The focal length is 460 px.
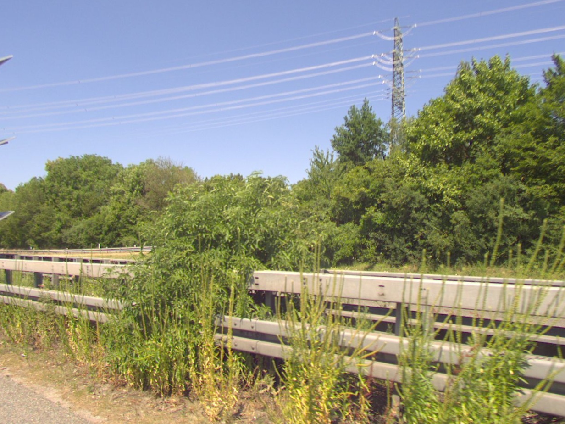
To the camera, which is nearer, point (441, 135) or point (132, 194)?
point (441, 135)

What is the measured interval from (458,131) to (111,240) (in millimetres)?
61048

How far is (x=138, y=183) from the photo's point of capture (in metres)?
74.8

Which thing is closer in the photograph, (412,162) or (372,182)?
(412,162)

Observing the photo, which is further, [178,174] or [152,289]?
[178,174]

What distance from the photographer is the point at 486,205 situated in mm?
24471

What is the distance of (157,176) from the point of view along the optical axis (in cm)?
6954

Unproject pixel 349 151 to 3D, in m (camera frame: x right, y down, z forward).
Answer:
(7.69, -6.69, 53.03)

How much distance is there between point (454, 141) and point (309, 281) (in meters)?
26.5

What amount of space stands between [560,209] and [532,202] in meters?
1.38

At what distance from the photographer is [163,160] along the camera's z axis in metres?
70.3

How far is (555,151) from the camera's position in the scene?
22793 mm

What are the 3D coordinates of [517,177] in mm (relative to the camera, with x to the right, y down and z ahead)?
(12883, -1827, 25459)

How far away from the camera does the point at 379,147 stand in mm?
55704

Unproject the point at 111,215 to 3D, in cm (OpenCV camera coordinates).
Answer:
(-2820, 55, 7482)

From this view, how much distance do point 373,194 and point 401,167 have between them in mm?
2464

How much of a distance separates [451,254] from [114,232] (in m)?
77.1

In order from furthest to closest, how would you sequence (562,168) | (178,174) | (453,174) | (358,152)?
1. (178,174)
2. (358,152)
3. (453,174)
4. (562,168)

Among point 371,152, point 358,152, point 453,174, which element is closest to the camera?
point 453,174

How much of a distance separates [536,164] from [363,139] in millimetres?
29541

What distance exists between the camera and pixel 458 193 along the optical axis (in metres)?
26.0

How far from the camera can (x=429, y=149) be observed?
28.6 meters

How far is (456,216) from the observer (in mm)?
24933
